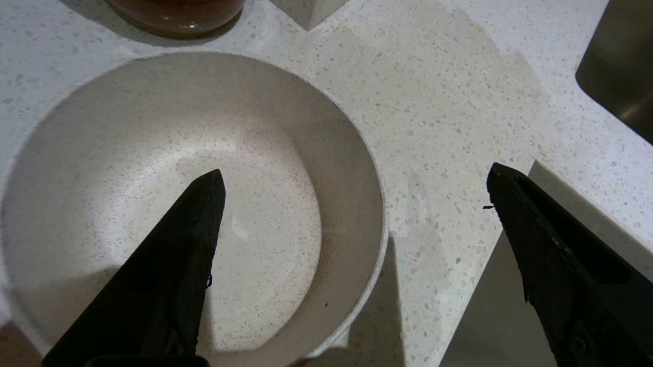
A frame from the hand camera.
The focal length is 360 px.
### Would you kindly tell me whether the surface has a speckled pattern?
Yes, it's speckled.

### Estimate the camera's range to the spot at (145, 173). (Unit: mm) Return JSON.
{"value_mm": 173}

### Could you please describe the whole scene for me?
A large, round, pale speckled dish with raised sides sits on a light speckled surface, and it looks empty. Two black gripper fingers reach in from the bottom of the view. Part of a brown, glossy round object shows at the top, and a dark metallic-looking object is at the upper right.

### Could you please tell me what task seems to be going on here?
The gripper seems to be positioned for handling something on the countertop, though the exact task isn't clear.

